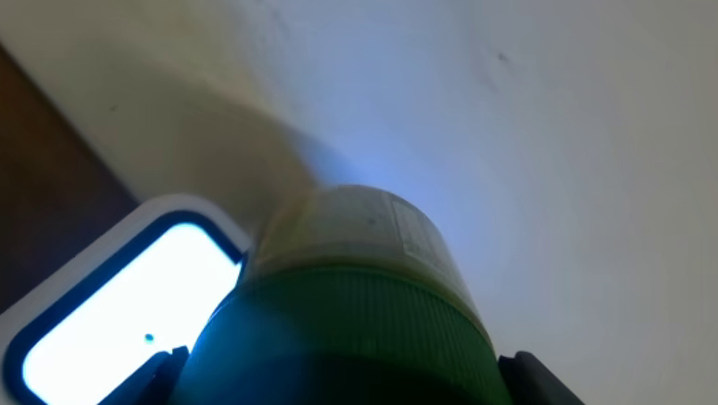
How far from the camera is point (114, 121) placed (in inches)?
9.00

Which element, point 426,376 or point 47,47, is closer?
point 426,376

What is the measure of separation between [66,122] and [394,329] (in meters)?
0.25

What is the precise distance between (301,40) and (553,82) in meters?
0.09

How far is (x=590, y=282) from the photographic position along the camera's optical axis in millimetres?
171

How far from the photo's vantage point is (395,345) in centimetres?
6.9

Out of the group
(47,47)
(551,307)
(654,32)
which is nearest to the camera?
(654,32)

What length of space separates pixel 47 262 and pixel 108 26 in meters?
0.12

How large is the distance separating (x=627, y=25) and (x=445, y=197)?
0.08m

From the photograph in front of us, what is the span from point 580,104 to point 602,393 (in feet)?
0.41

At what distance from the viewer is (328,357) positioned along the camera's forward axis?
0.06 meters

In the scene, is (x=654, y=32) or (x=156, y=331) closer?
(x=654, y=32)

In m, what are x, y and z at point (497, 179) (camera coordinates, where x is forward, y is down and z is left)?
(0.166, -0.008, -0.050)

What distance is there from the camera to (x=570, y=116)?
14.8 centimetres

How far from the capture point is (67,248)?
21.2cm

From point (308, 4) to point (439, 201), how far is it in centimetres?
8.9

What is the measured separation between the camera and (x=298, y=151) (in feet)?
0.64

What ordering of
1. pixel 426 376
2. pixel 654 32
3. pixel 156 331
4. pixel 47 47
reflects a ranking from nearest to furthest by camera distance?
pixel 426 376
pixel 654 32
pixel 156 331
pixel 47 47

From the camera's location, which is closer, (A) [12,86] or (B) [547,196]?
(B) [547,196]

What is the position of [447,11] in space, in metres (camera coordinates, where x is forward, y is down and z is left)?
(0.147, -0.062, -0.029)

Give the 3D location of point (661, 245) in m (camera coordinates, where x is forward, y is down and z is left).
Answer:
(0.155, 0.015, -0.102)

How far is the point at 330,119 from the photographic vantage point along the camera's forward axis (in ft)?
0.59

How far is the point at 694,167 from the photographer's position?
14.1cm
